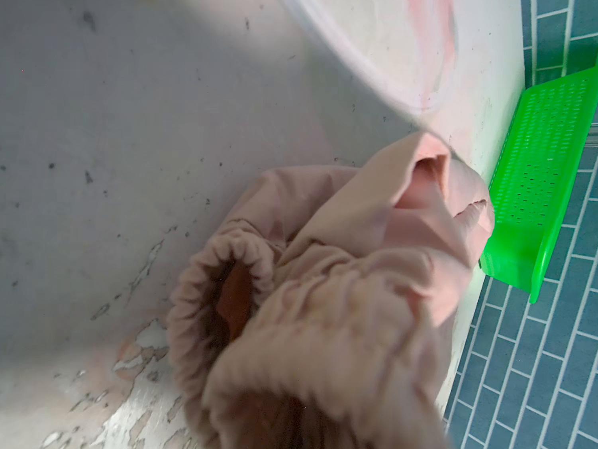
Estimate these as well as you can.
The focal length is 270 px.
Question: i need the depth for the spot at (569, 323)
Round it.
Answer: about 26 inches

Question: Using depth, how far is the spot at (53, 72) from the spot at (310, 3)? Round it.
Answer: about 5 inches

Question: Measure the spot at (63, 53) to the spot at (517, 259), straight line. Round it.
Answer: about 23 inches

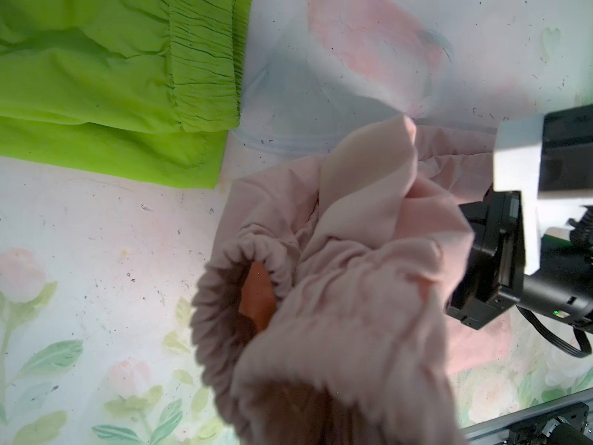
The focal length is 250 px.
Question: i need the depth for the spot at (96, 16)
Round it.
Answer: about 8 inches

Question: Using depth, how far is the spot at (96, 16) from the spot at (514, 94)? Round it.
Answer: about 18 inches

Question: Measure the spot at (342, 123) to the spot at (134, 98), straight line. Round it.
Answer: about 8 inches

